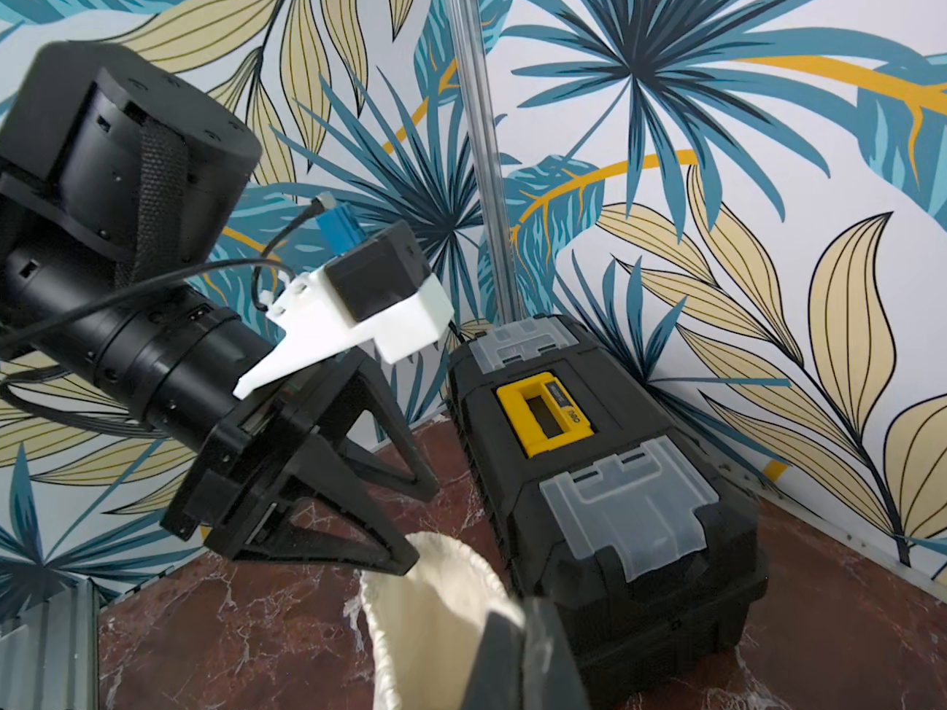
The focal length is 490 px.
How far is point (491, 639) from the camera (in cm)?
8.1
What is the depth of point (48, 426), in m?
0.58
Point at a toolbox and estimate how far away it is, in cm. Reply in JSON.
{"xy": [626, 525], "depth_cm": 39.0}
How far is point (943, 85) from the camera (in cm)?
37.9
